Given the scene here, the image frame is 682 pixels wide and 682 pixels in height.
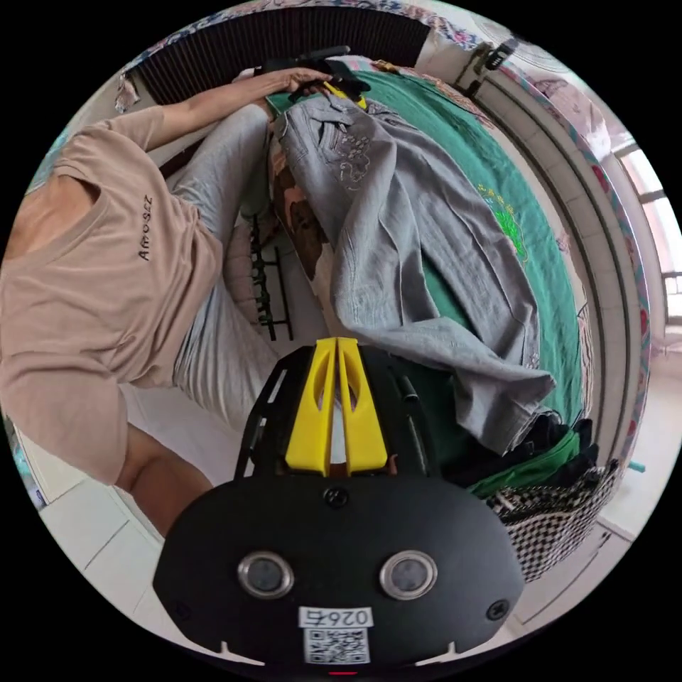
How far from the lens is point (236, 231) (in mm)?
644

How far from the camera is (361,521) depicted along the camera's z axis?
40mm

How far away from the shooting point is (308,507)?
43 mm

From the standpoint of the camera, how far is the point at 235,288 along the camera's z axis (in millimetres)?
670

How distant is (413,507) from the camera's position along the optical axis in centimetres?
4.2

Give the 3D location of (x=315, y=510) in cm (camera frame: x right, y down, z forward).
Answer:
(-0.6, 4.3, 4.2)

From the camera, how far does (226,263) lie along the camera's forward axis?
652 mm

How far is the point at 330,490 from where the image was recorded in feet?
0.156

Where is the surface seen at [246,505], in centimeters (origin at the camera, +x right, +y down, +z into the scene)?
(-2.6, 4.4, 4.2)

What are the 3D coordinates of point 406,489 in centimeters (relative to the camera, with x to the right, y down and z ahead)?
(1.9, 4.0, 4.6)

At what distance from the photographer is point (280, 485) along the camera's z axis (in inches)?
1.88

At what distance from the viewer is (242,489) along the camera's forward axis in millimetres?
46
